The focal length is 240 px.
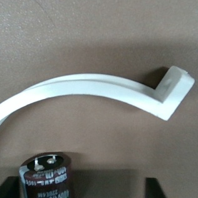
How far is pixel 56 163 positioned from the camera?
0.143 metres

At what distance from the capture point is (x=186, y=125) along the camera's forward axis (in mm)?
152

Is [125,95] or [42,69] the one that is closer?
[125,95]

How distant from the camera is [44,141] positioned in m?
0.155

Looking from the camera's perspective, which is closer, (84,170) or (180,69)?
(180,69)

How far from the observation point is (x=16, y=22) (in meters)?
0.140

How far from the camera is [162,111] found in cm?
12.5

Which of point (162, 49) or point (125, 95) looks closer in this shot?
point (125, 95)

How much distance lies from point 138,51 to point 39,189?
0.097 metres

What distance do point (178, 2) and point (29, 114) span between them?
11.0cm

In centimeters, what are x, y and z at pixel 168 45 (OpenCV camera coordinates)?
(4.0, -3.1, 14.2)

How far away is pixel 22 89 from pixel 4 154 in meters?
0.045

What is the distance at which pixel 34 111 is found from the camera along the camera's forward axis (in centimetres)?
15.1

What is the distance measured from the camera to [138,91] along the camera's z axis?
0.125m

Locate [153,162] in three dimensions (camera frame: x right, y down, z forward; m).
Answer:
(0.035, 0.041, 0.157)

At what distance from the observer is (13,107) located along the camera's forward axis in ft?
0.412

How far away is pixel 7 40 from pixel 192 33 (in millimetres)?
108

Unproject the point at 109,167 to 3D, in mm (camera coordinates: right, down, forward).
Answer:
(7, 45, 158)

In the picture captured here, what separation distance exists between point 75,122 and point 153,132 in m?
0.050

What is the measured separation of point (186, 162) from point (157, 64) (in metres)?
0.067

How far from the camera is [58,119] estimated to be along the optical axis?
0.499 ft
